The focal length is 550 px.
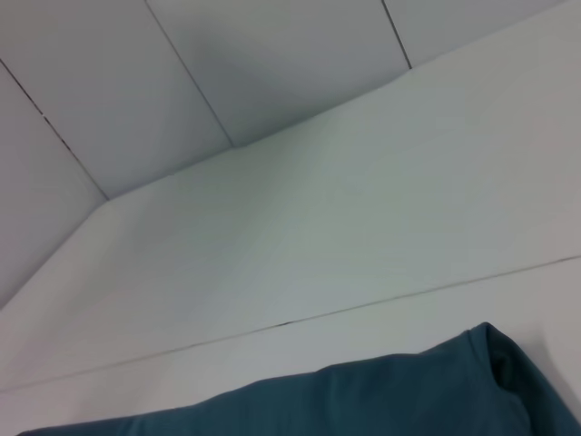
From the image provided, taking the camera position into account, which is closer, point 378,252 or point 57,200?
point 378,252

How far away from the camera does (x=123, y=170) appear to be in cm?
122.8

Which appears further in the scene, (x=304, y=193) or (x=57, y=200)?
(x=57, y=200)

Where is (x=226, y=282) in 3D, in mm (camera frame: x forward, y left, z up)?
(652, 82, -74)

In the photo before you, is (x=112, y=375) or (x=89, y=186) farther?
(x=89, y=186)

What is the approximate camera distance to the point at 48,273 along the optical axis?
3.494 ft

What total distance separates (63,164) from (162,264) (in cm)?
55.7

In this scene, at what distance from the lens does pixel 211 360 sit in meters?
0.536

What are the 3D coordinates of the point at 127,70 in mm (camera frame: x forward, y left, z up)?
(1071, 325, 290)

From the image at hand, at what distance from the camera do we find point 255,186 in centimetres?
87.6

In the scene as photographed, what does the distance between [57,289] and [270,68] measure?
537 mm

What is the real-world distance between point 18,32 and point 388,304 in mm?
969

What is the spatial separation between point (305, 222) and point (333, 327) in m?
0.218

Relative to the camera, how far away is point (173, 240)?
86.5 centimetres

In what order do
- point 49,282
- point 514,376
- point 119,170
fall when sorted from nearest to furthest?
point 514,376 → point 49,282 → point 119,170

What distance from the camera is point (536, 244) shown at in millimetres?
437

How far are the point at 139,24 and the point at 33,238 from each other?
1.583ft

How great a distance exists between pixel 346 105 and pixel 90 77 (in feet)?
1.698

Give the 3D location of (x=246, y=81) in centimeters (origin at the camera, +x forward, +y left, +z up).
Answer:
(102.4, 9.1, 25.9)

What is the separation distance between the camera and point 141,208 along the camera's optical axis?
1107mm

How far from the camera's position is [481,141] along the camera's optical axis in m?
0.622

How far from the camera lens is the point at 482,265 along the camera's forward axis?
1.477ft

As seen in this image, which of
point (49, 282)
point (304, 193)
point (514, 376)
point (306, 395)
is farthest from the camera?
point (49, 282)
